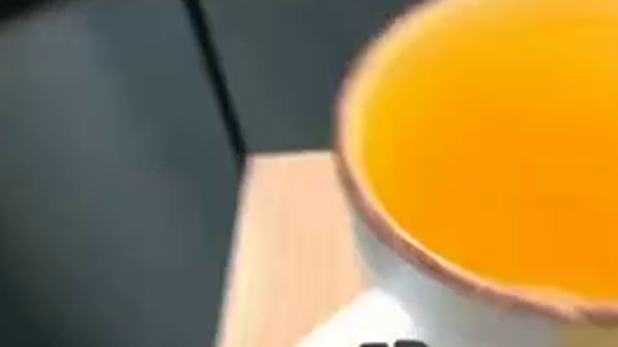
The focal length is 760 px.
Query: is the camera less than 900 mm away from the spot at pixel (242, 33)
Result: Yep.
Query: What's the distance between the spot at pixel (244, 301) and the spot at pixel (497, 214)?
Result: About 102 mm.
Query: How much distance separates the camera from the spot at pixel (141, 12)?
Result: About 437 mm.
